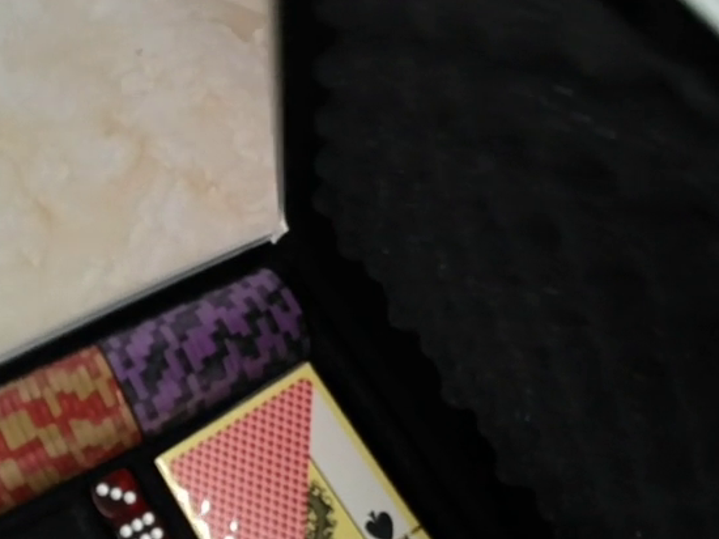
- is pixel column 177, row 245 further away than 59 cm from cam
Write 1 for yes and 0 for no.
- 0
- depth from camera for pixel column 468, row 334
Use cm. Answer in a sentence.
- That's 19.7 cm.
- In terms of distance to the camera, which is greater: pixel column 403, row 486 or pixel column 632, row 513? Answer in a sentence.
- That would be pixel column 403, row 486.
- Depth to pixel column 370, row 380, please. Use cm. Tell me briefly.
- Estimated at 24.2 cm.
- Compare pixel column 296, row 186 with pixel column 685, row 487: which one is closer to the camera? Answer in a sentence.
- Pixel column 685, row 487 is in front.
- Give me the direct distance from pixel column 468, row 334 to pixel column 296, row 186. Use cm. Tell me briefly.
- About 8.3 cm, straight-line.
